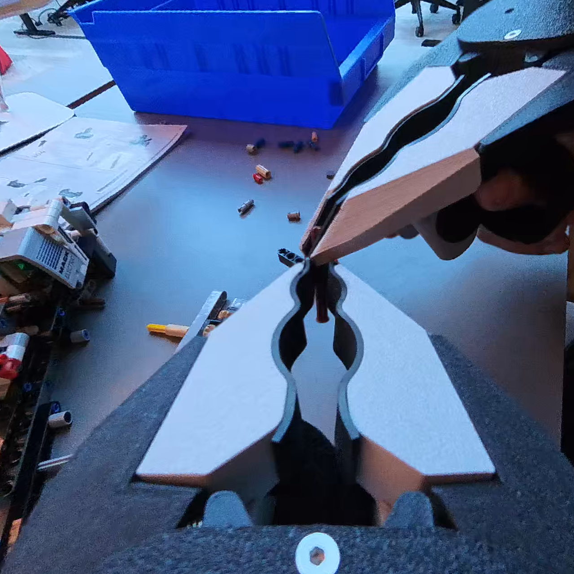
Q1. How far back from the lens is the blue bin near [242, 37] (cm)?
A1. Depth: 34.8cm.

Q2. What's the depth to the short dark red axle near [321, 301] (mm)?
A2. The depth is 128mm.

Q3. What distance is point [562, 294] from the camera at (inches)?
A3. Estimated at 8.1in.

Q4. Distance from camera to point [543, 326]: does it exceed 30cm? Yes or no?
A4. no

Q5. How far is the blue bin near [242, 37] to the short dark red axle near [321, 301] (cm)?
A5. Straight line: 32.2cm.

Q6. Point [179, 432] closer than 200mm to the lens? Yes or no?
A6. yes

